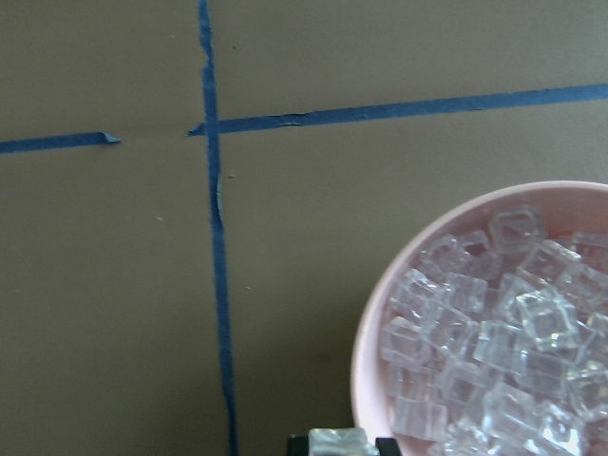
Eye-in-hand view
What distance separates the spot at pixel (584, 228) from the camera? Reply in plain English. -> Along the camera's viewing axis, the spot at pixel (584, 228) is 25.0cm out.
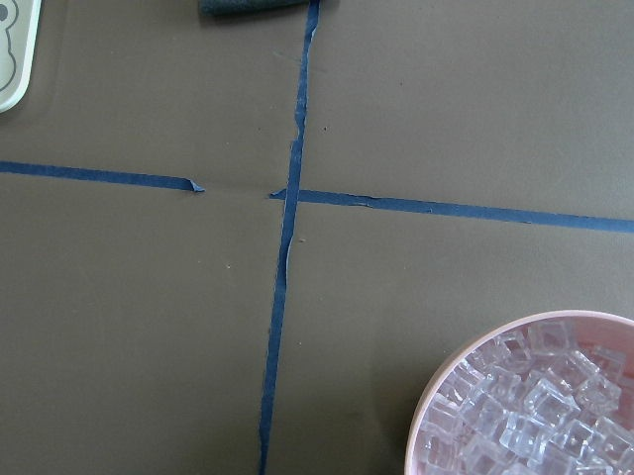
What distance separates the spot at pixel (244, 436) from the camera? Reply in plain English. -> Along the camera's viewing axis, the spot at pixel (244, 436) is 36.9cm out.
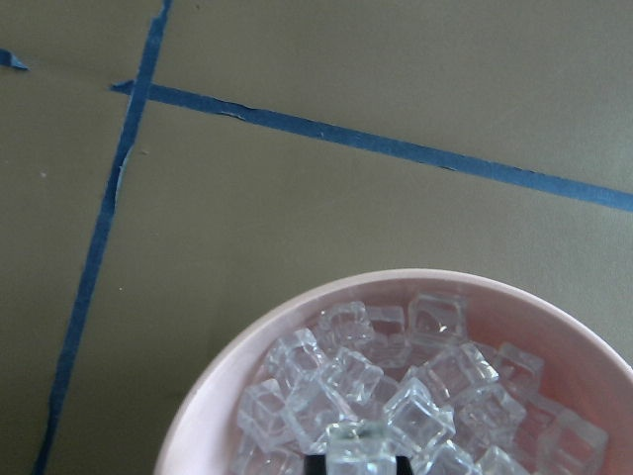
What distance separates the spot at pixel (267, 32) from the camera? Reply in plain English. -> Along the camera's viewing axis, the spot at pixel (267, 32) is 28.1cm out.
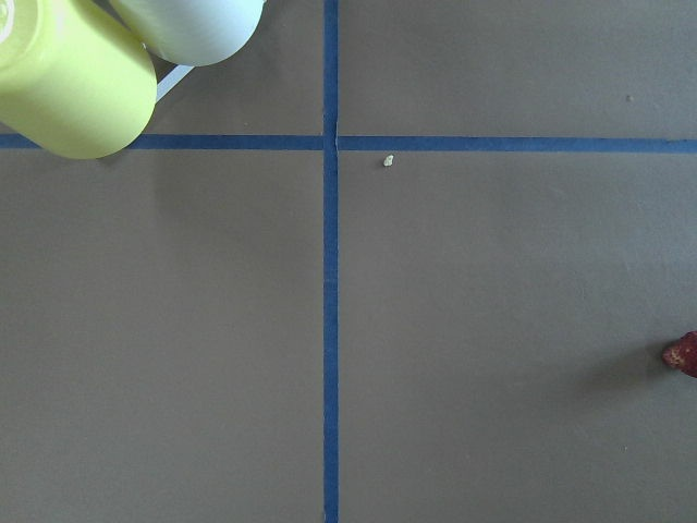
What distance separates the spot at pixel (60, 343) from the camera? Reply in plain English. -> Along the camera's viewing axis, the spot at pixel (60, 343) is 33.8cm out.
